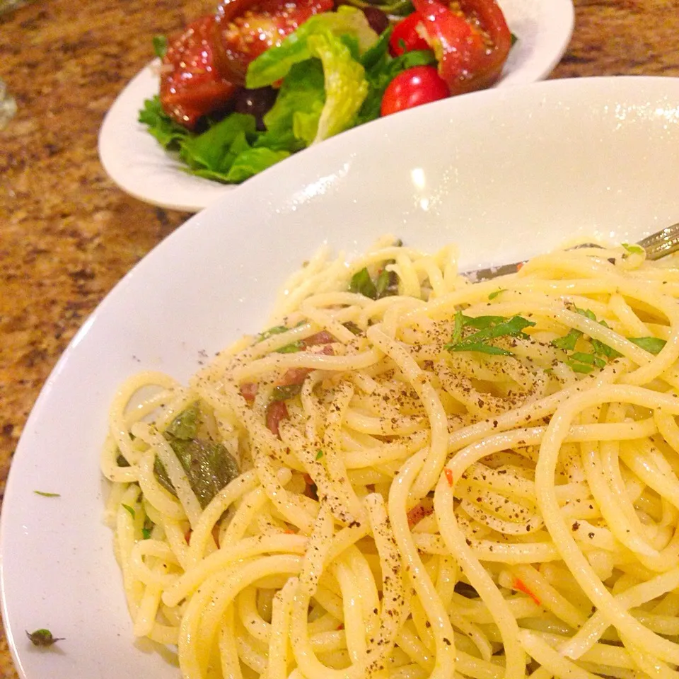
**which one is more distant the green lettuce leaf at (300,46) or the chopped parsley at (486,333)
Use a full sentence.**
Of the pair the green lettuce leaf at (300,46) and the chopped parsley at (486,333), the one farther out is the green lettuce leaf.

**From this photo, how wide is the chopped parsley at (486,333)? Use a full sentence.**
A grasp on the chopped parsley at (486,333) requires a jaw opening of about 1 cm.

